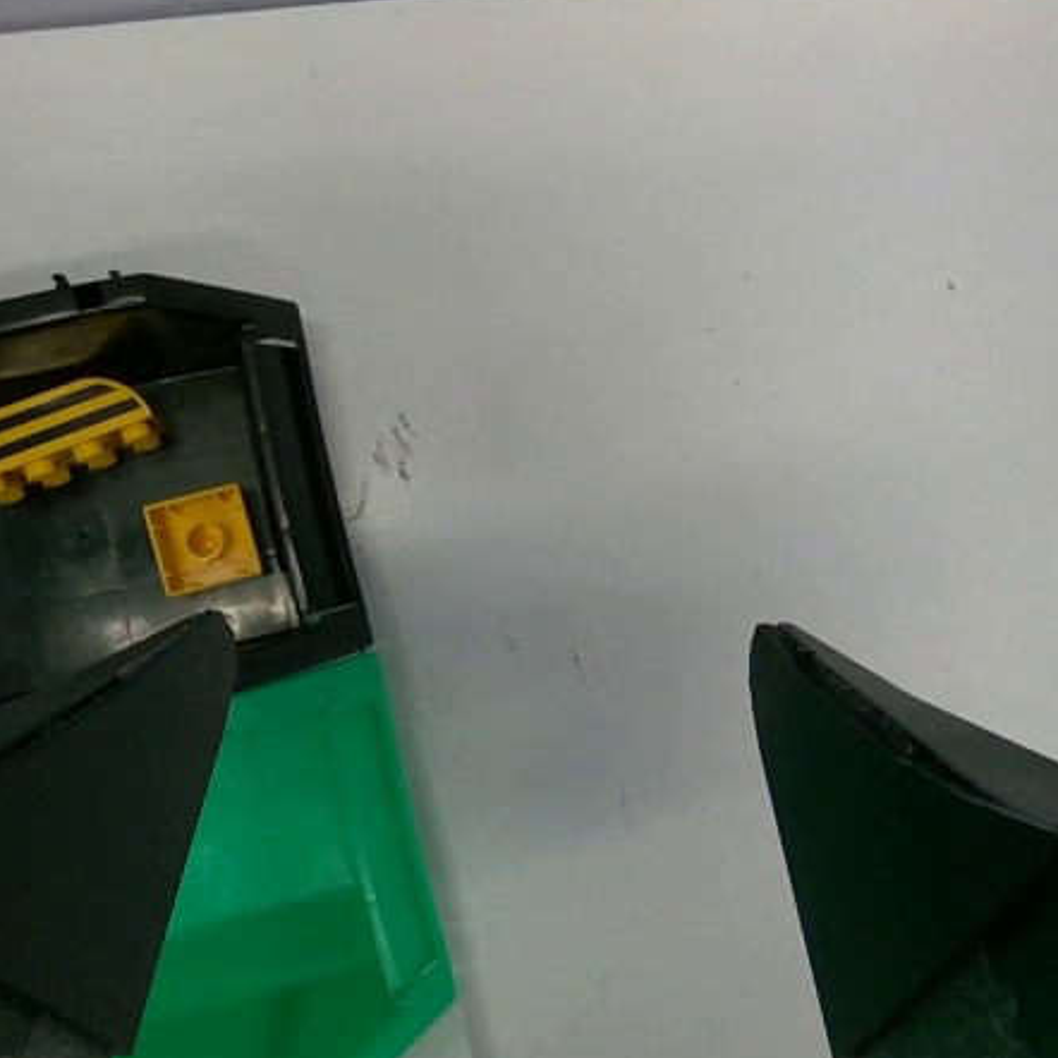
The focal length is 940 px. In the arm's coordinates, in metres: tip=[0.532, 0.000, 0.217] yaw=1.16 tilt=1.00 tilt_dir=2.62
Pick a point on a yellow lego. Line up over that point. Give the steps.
Yellow lego: at (27, 441)
Spot straight below the gripper: (420, 628)
Offset right in the picture ≈ -0.127 m
Offset up in the picture ≈ 0.057 m
Picture right, in the arm's axes = (cos(yaw), sin(yaw)) = (cos(1.16), sin(1.16)) = (0.399, 0.917)
Picture up, in the arm's axes = (-sin(yaw), cos(yaw)) = (-0.917, 0.399)
Move = offset right × picture right + offset up × picture up = -0.127 × (0.399, 0.917) + 0.057 × (-0.917, 0.399) = (-0.103, -0.094) m
Goal = tip + move = (0.532, 0.000) + (-0.103, -0.094) = (0.429, -0.094) m
Distance to move = √((-0.103)² + (-0.094)²) = 0.139 m
Lined up to begin with (within 0.02 m)? 0.139 ≥ 0.02, so no
